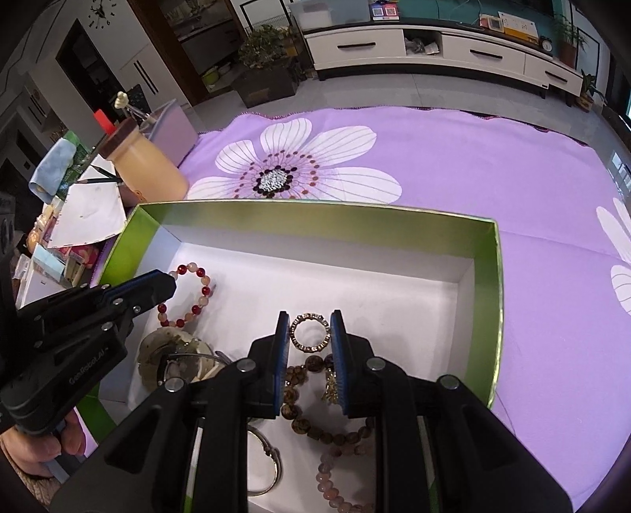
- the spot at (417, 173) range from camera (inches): 8
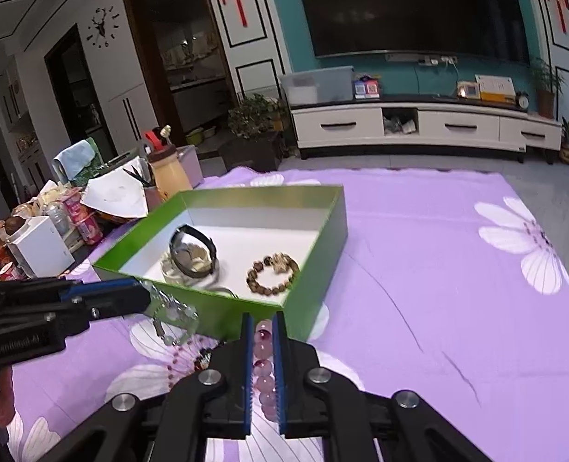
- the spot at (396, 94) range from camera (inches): 70
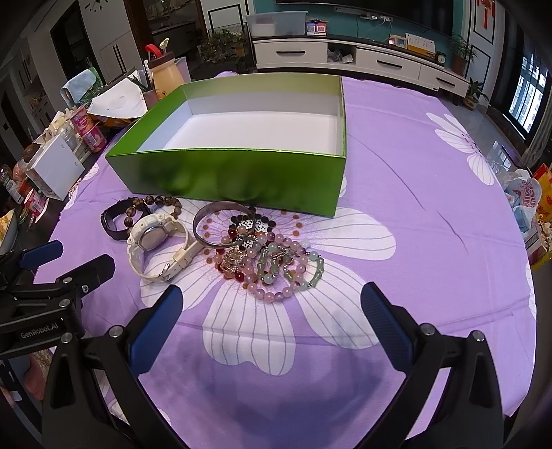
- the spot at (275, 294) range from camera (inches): 6
